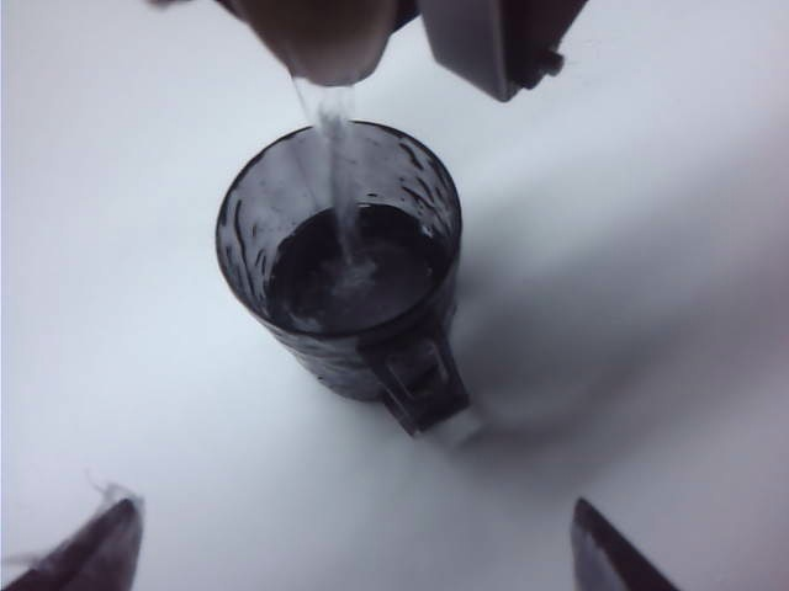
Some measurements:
Q: How far away does the cup at pixel (x=339, y=253) sit from the point where this was shot? Tell me briefly.
A: Approximately 0.244m.
Q: How far should I advance the hand so its fingertips are level with the stream at pixel (x=335, y=161)? Tell me briefly.
A: Close to 0.132m.
Q: Is it a move to the right to line the TCP up with the stream at pixel (x=335, y=161)?
A: nope
Q: Tell me the sideways distance I'd have to cover to line up with the cup at pixel (x=339, y=253). Tell me briefly.
A: Maybe 0.021m left.
